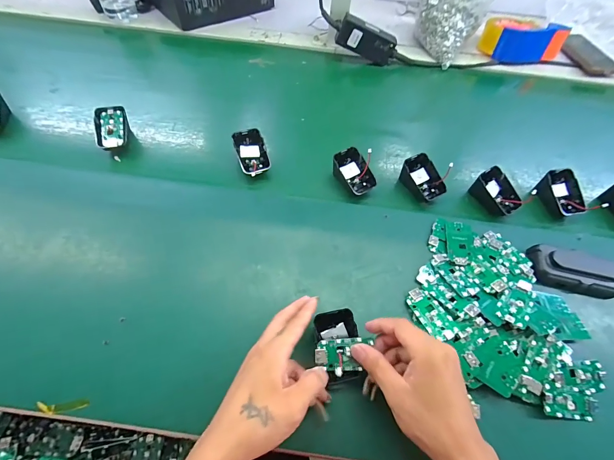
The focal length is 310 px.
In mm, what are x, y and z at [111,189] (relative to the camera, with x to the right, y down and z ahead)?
(-281, -58, 446)

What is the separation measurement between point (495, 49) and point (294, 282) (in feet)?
2.22

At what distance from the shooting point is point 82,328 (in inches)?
13.34

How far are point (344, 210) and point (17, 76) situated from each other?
64.1cm

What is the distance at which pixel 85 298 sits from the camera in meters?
0.35

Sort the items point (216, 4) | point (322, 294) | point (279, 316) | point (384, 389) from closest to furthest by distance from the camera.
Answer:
point (384, 389) → point (279, 316) → point (322, 294) → point (216, 4)

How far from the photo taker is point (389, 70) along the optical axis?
68.0cm

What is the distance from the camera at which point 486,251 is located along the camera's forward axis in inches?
16.26

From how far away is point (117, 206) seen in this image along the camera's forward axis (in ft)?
1.42

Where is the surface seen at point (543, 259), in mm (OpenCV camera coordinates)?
(301, 38, 402)

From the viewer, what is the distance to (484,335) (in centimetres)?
34.7

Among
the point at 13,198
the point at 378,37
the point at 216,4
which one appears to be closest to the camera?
the point at 13,198

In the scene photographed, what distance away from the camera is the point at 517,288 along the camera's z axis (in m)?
0.37

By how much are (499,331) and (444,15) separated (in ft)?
2.00

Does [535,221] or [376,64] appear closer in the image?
[535,221]

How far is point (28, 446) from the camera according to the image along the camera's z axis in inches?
14.47

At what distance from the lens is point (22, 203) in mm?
416

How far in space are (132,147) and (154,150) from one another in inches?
1.34

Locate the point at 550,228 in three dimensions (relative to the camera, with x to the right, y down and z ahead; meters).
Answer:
(0.346, -0.003, 0.450)

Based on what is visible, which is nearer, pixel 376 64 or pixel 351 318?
pixel 351 318

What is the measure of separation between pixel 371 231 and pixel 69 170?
1.458 feet

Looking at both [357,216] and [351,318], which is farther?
[357,216]

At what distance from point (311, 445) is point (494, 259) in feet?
1.01
